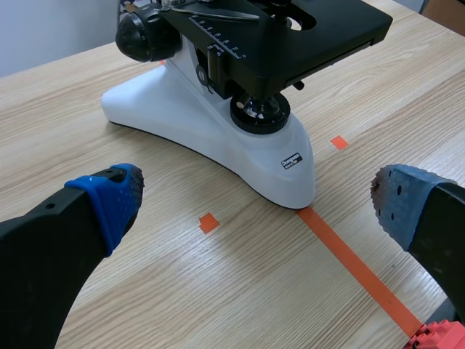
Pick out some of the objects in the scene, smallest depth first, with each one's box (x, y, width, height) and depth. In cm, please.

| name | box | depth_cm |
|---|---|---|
| orange tape | [296, 207, 127, 130] | 27.9 |
| black and white microscope | [102, 0, 290, 209] | 31.3 |
| orange tape | [199, 212, 20, 21] | 31.7 |
| orange tape | [331, 136, 18, 14] | 39.2 |

